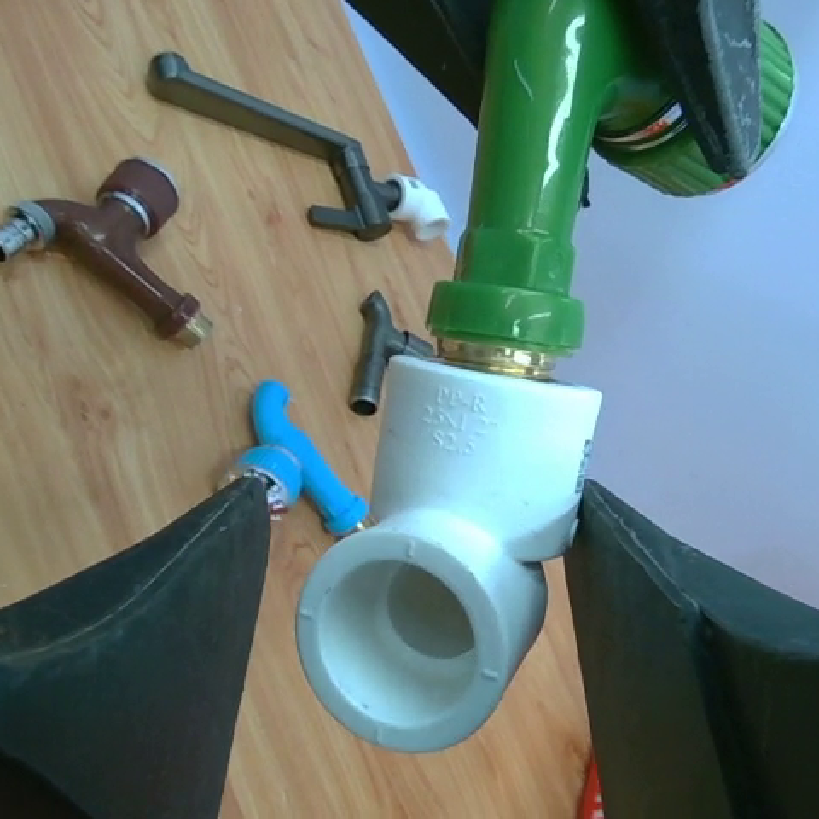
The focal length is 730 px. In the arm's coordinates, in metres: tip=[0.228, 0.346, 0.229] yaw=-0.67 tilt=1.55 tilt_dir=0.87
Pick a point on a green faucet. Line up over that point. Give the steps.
Green faucet: at (533, 154)
Going straight down, the gripper lands at: (383, 493)
Offset right in the picture ≈ -0.030 m, ignoring height (the point only appears right of the landing spot because of the viewpoint)
Offset up in the picture ≈ 0.025 m
Picture right, in the arm's axes = (cos(yaw), sin(yaw)) = (cos(-0.67), sin(-0.67)) = (0.784, -0.621)
Picture up, in the arm's axes = (-sin(yaw), cos(yaw)) = (0.621, 0.784)
Move = offset right · picture right + offset up · picture up = -0.030 · (0.784, -0.621) + 0.025 · (0.621, 0.784) = (-0.008, 0.038) m
Target = tip + move = (0.228, 0.346) + (-0.008, 0.038) = (0.220, 0.384) m
Length of the move = √((-0.008)² + 0.038²) = 0.039 m
Lined up already (within 0.02 m)? 0.039 ≥ 0.02, so no
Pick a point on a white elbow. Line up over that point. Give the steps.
White elbow: at (464, 512)
Going straight down, the gripper lands at: (383, 493)
Offset right in the picture ≈ -0.012 m, ignoring height (the point only appears right of the landing spot because of the viewpoint)
Offset up in the picture ≈ -0.021 m
Picture right, in the arm's axes = (cos(yaw), sin(yaw)) = (cos(-0.67), sin(-0.67)) = (0.784, -0.621)
Picture up, in the arm's axes = (-sin(yaw), cos(yaw)) = (0.621, 0.784)
Move = offset right · picture right + offset up · picture up = -0.012 · (0.784, -0.621) + (-0.021) · (0.621, 0.784) = (-0.022, -0.009) m
Target = tip + move = (0.228, 0.346) + (-0.022, -0.009) = (0.206, 0.337) m
Length of the move = √((-0.022)² + (-0.009)²) = 0.024 m
Lined up already (within 0.02 m)? 0.024 ≥ 0.02, so no
